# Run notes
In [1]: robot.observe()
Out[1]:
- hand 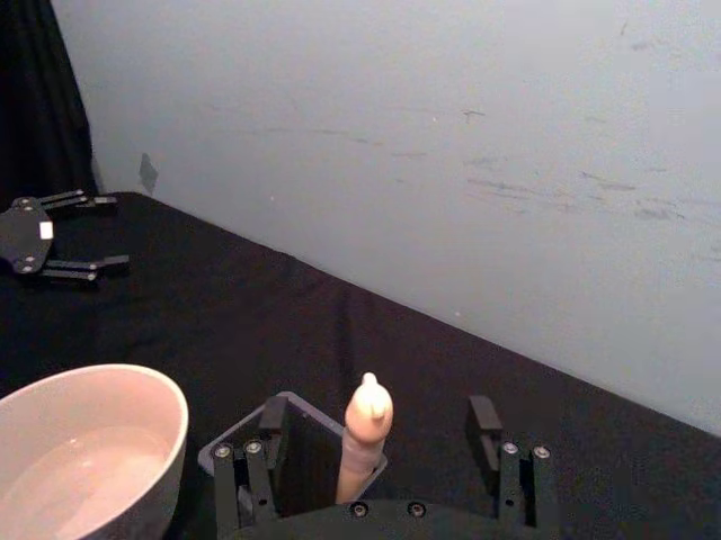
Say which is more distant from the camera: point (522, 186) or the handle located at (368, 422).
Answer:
Point (522, 186).
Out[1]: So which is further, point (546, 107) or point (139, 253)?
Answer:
Point (139, 253).
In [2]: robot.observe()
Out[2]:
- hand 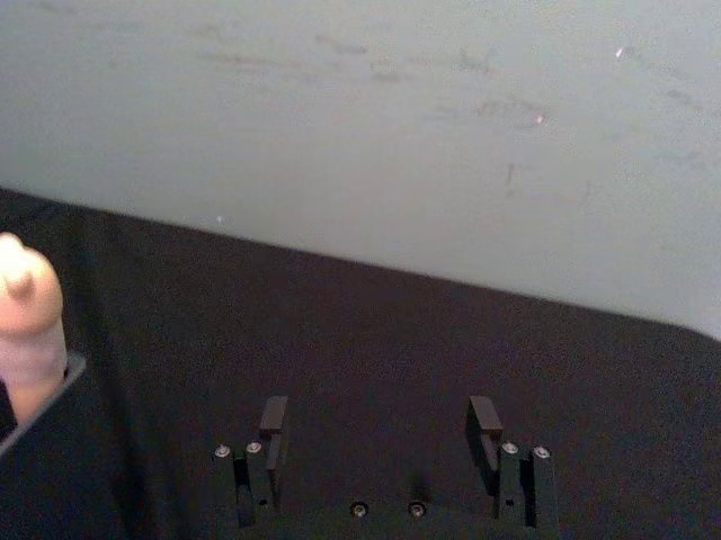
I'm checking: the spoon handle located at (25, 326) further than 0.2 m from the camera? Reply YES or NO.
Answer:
NO.
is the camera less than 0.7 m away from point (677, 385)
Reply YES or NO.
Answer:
YES.
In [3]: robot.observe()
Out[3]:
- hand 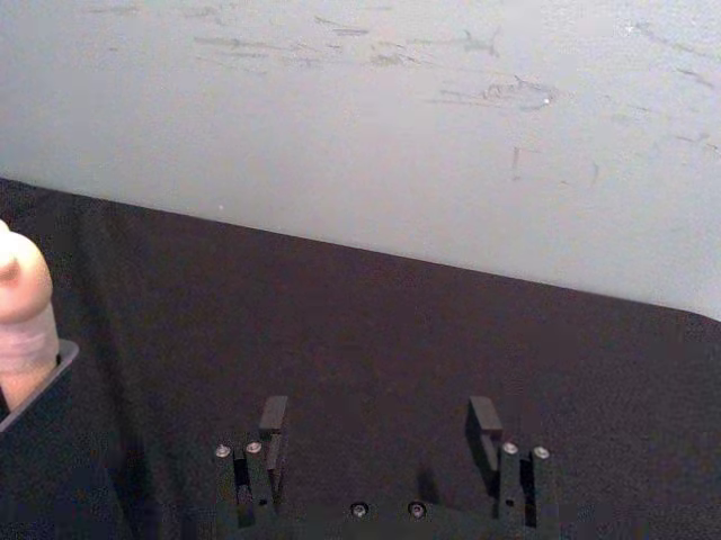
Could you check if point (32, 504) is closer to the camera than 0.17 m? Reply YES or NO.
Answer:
YES.
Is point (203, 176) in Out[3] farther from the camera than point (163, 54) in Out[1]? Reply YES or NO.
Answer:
NO.
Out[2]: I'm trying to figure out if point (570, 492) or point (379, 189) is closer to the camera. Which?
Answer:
Point (570, 492).
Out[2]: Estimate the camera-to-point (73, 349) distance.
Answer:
0.290 m.
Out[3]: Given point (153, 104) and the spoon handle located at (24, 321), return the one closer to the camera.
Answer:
The spoon handle located at (24, 321).
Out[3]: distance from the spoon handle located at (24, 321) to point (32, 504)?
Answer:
0.056 m.
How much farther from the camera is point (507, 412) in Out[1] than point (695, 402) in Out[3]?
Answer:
0.067 m.
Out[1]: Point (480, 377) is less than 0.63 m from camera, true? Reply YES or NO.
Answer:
YES.
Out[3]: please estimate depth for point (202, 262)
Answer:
0.367 m.
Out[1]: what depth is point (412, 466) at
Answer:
0.322 m.
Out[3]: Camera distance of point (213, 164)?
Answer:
0.399 m.
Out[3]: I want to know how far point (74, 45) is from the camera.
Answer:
0.361 m.
